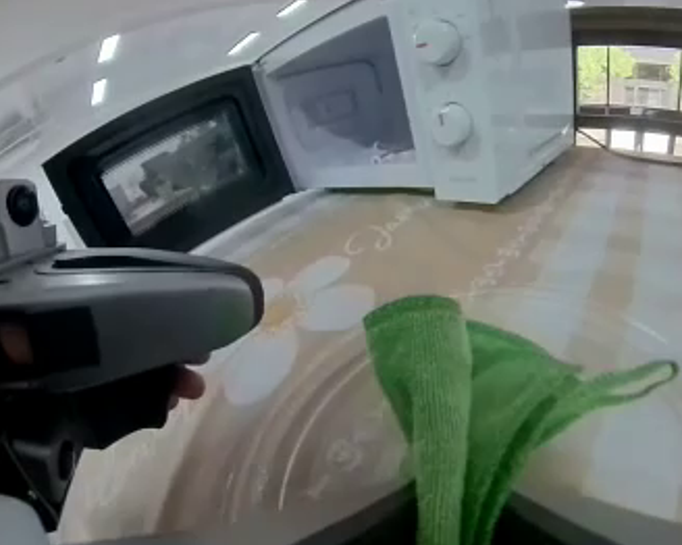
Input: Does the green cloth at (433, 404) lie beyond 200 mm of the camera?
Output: No
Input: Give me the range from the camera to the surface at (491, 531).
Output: 6.1 cm
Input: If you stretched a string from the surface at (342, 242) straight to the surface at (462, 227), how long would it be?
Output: 14.0 cm
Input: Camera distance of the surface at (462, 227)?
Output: 30.8 cm
